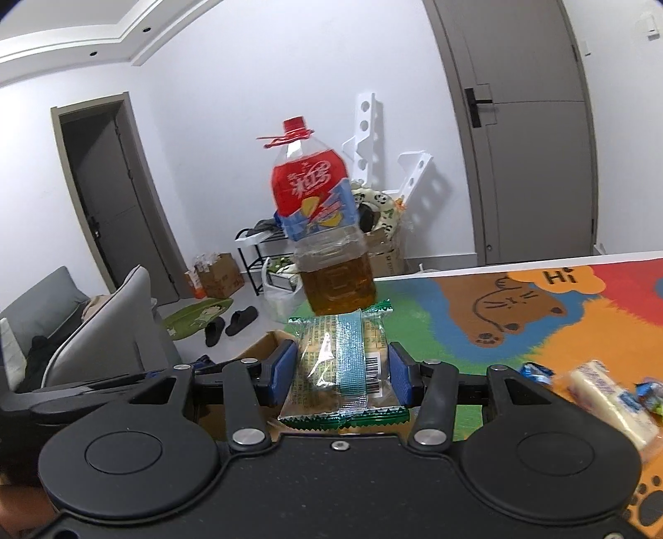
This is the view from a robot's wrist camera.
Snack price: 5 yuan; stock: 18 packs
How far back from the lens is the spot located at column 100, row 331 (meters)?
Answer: 0.34 metres or so.
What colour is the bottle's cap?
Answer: The bottle's cap is red.
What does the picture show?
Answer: A black gripper holds a packaged snack in a room, with a bottle of amber liquid and a colourful cartoon-print surface beyond it.
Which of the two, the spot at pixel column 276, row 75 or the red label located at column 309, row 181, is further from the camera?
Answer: The spot at pixel column 276, row 75 is further.
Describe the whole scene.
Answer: A black two-jawed gripper with blue pads holds a clear and green snack packet near a brightly printed surface. A large, partly filled bottle stands behind it, and more small packets lie to the right. The room has white walls, grey doors, grey seating and a pair of dark slippers on the floor.
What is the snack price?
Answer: 5 yuan
